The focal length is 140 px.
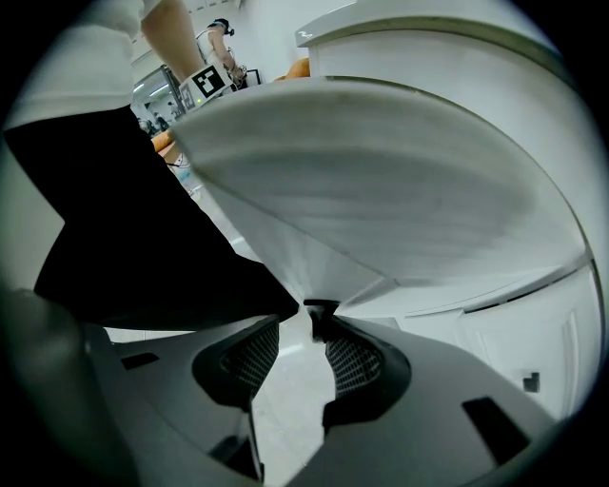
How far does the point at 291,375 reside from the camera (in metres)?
0.490

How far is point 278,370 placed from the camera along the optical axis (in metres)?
0.511

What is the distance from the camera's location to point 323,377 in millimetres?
465

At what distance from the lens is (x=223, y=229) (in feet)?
2.933

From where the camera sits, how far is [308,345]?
0.551 m

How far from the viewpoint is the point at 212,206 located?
1020 mm

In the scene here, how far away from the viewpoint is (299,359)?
525 millimetres
